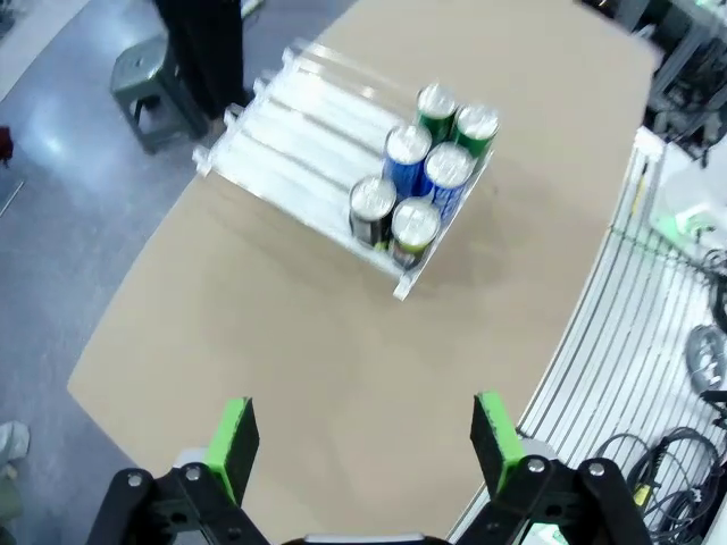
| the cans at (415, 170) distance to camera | 45.4 cm. |
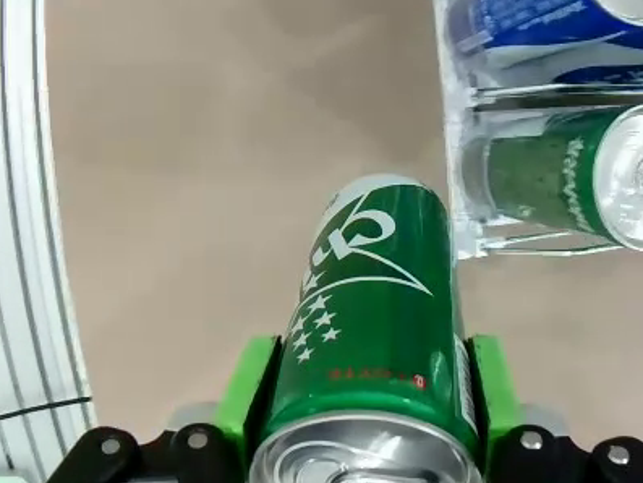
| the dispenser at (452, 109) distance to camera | 30.9 cm. |
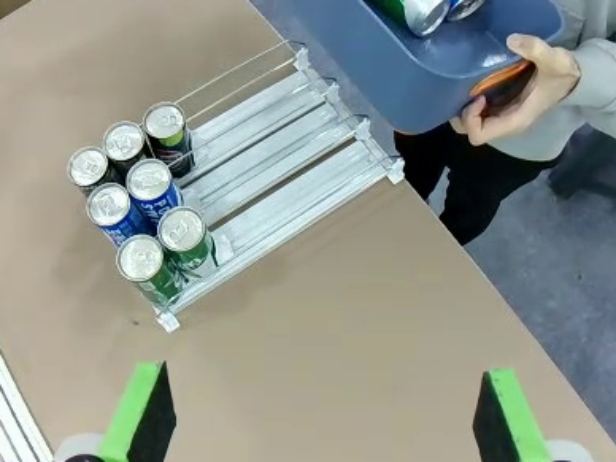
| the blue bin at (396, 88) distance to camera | 49.7 cm. |
